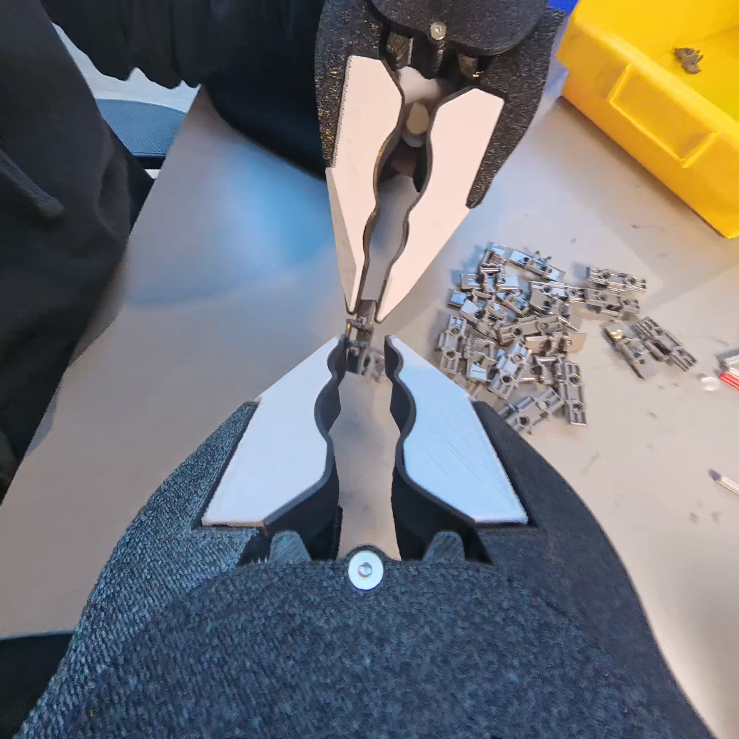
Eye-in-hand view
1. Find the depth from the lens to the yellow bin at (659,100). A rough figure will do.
The camera sees the yellow bin at (659,100) at a depth of 209 millimeters.
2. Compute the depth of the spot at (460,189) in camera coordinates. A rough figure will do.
Measured from the camera, the spot at (460,189) is 134 millimeters away.
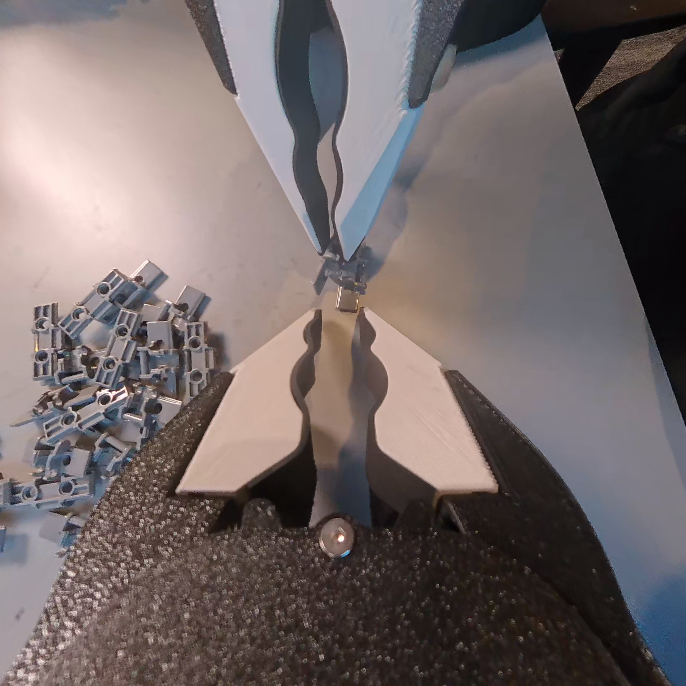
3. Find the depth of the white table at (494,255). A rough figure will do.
The camera sees the white table at (494,255) at a depth of 163 millimeters.
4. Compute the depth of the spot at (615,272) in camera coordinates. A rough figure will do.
Measured from the camera, the spot at (615,272) is 160 millimeters away.
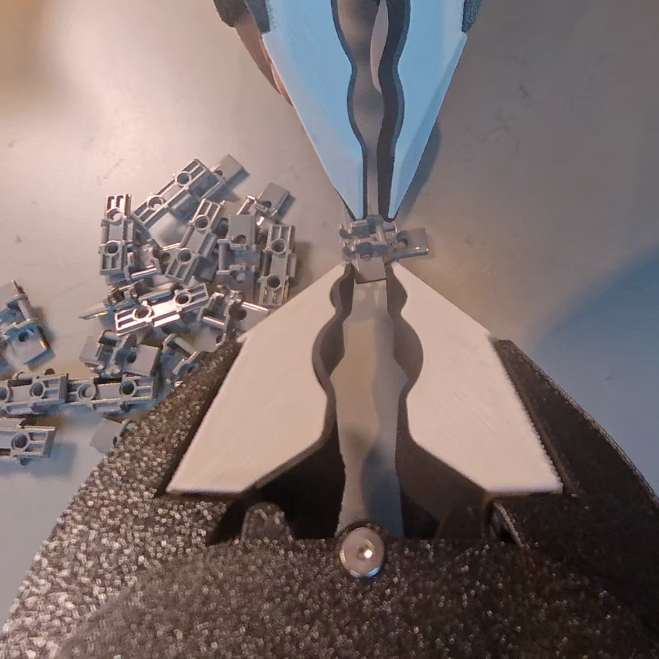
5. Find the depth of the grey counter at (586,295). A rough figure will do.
The camera sees the grey counter at (586,295) at a depth of 151 millimeters.
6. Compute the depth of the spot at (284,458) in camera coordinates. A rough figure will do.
Measured from the camera, the spot at (284,458) is 71 millimeters away.
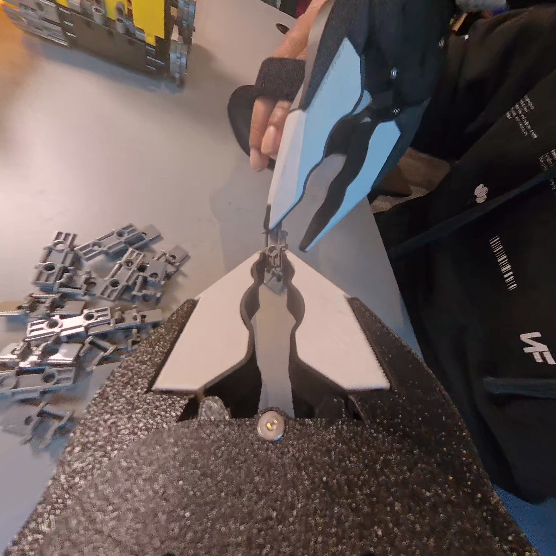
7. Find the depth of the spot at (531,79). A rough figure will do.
The camera sees the spot at (531,79) at a depth of 225 millimeters.
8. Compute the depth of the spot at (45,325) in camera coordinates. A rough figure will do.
Measured from the camera, the spot at (45,325) is 128 millimeters away.
